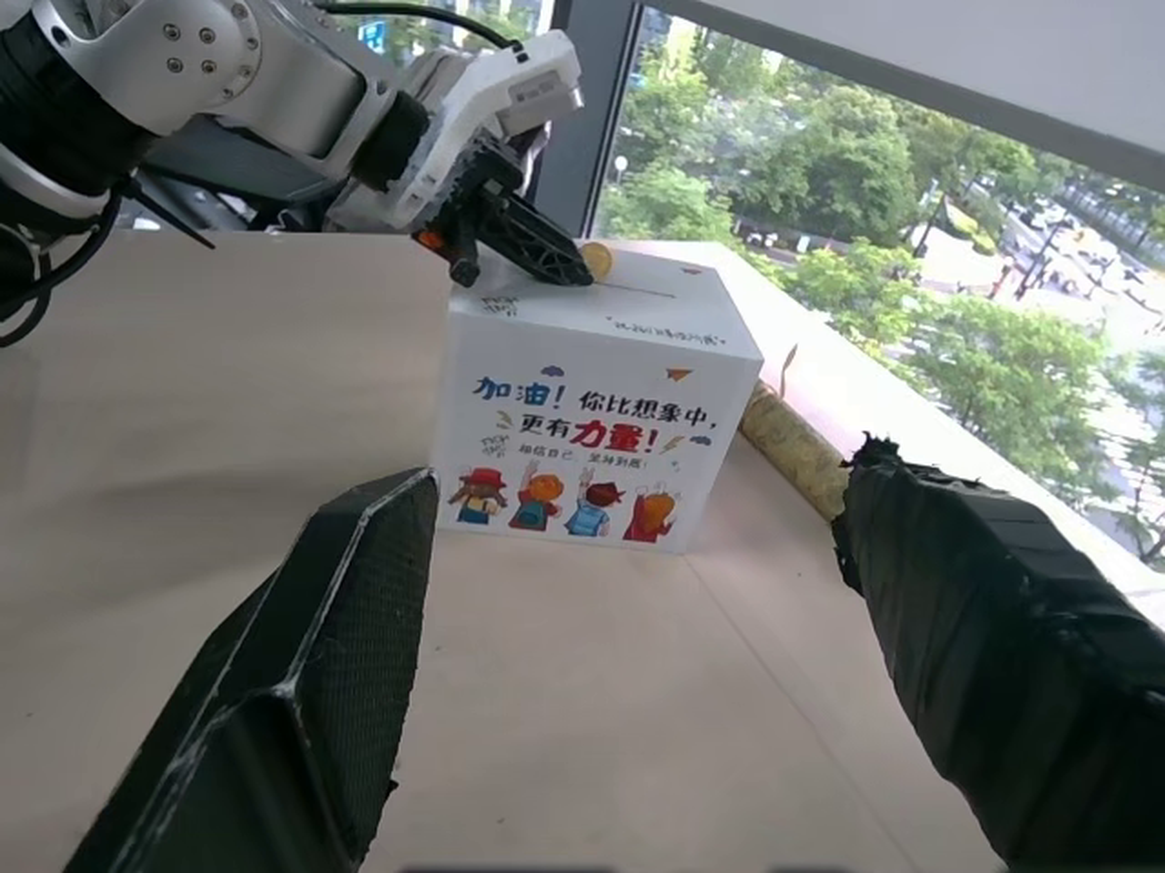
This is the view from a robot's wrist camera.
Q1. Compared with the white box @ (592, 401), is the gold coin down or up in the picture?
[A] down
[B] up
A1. B

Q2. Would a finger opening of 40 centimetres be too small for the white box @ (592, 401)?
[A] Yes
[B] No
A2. B

